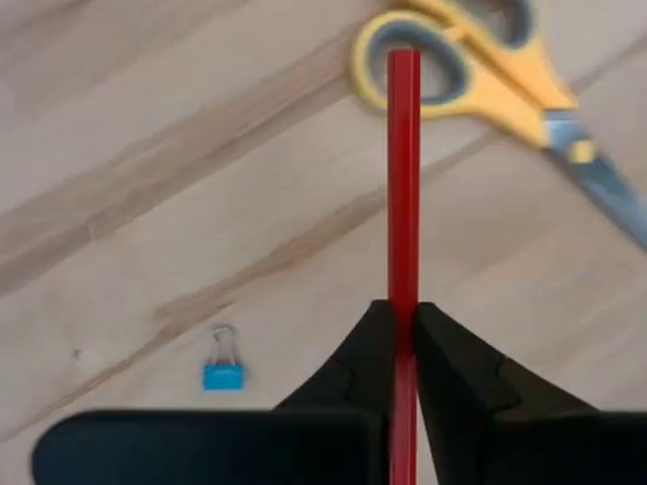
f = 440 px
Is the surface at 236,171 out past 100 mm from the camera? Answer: yes
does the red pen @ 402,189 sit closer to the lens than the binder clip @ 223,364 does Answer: yes
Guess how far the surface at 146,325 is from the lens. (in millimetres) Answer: Estimated at 174 mm.
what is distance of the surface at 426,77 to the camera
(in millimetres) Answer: 172 mm from the camera.
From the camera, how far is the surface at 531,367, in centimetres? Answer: 19.7 cm, roughly.
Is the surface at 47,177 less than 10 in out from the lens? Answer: yes
